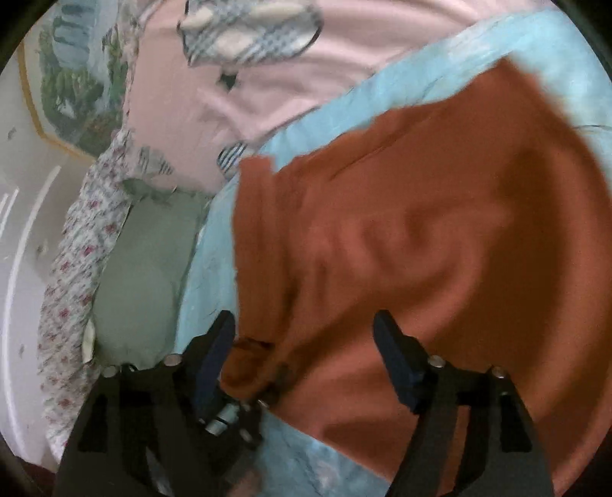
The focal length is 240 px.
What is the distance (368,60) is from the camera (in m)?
0.22

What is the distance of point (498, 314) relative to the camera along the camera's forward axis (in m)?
0.09

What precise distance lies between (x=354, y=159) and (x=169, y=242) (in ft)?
1.87

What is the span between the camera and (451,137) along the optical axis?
5.26 inches

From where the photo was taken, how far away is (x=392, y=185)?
7.07 inches

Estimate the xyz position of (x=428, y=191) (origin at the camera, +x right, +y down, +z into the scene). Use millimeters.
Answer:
(90, -45, 150)

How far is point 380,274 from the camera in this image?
0.17 m

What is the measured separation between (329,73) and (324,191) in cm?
17.6

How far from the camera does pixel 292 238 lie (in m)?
0.26

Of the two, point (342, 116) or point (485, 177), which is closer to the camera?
point (485, 177)

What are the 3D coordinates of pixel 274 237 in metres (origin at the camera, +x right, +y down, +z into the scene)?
(-0.035, -0.019, 0.279)

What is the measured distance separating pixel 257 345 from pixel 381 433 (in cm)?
15.2

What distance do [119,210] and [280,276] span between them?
690 millimetres

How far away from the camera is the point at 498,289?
0.10 meters

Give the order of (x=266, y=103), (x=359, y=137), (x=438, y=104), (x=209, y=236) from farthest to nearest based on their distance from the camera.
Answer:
(x=209, y=236), (x=266, y=103), (x=359, y=137), (x=438, y=104)

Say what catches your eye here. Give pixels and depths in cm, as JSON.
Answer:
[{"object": "green pillow", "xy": [141, 283], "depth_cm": 53.9}]

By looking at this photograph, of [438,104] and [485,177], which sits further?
[438,104]

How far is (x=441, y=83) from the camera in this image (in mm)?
158
